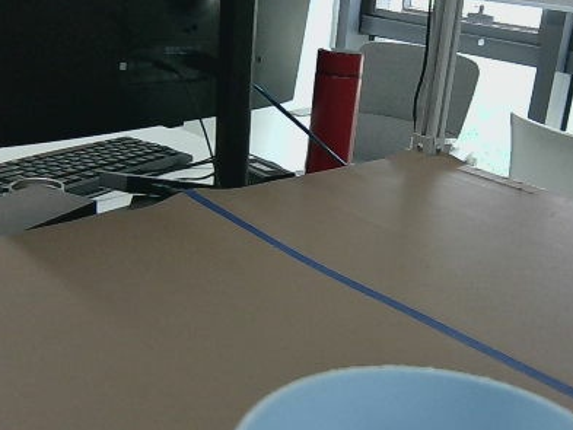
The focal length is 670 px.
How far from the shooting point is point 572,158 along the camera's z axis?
1494 millimetres

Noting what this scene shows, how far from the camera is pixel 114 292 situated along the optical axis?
1.540 ft

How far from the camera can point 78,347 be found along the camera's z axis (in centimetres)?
40.3

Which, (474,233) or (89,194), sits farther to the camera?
(89,194)

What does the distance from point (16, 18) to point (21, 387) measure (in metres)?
0.36

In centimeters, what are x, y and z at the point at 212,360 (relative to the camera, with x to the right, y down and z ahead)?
(-4.2, 8.4, 40.3)

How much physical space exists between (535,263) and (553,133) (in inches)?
41.05

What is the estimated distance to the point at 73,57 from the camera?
0.66m

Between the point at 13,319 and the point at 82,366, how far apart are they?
6.8 cm

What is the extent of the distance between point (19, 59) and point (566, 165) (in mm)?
1262

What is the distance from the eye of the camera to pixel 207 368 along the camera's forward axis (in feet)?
1.29

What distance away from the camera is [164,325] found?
435 mm

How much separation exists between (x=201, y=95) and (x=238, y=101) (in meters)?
0.10

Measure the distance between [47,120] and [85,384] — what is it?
1.181 ft

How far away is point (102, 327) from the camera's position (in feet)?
1.40

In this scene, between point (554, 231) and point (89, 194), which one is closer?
point (554, 231)

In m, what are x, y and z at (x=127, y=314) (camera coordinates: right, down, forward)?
(-0.100, 0.063, 0.444)

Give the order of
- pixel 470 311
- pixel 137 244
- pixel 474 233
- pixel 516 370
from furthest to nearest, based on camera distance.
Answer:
pixel 474 233, pixel 137 244, pixel 470 311, pixel 516 370

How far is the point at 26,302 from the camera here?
1.469 feet

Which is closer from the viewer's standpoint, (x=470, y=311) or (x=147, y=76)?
(x=470, y=311)

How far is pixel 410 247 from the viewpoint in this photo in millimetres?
594

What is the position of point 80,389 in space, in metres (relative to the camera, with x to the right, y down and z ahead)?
(-0.106, 0.090, 0.367)

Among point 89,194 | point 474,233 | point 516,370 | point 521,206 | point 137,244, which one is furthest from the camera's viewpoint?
point 89,194
